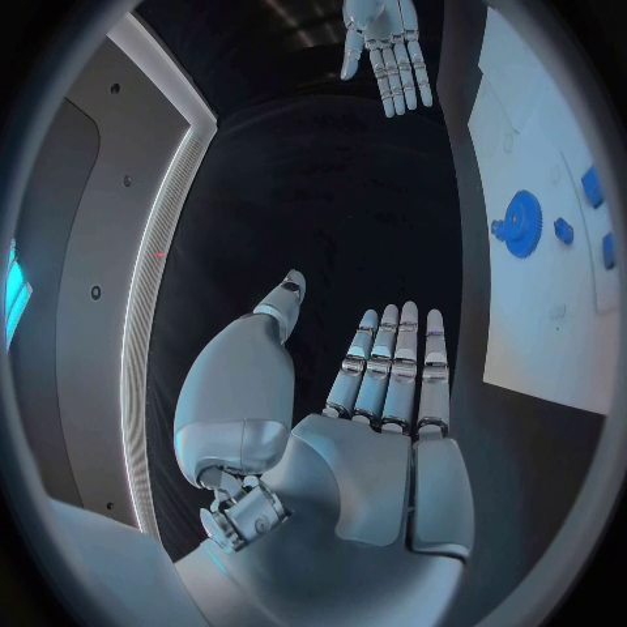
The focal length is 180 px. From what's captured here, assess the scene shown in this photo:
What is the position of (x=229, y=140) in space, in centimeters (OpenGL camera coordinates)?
(-60.2, 96.8, -93.0)

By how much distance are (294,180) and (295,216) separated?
16.3cm

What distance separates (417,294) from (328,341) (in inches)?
13.51

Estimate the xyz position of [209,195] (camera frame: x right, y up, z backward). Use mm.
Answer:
(-662, 595, -905)

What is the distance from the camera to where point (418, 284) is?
1.865 ft

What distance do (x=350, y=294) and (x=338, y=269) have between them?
3.42 inches

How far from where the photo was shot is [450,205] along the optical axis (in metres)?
0.555

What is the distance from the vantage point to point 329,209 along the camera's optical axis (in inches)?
27.11

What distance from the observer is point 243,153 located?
867 millimetres

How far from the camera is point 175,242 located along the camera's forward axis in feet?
3.134

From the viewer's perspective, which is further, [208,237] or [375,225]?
[208,237]

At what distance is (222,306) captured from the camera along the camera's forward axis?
786 mm

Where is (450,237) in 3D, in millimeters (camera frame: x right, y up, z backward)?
(511, 238, -547)

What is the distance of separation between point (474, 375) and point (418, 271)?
43.9 centimetres

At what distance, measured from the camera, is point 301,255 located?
698mm

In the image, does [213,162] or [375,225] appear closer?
[375,225]

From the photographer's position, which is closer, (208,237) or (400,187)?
(400,187)

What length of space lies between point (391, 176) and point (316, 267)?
17.73 inches

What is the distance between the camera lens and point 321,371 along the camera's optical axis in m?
0.619

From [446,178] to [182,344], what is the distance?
1.471m

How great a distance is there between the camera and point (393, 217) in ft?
2.016
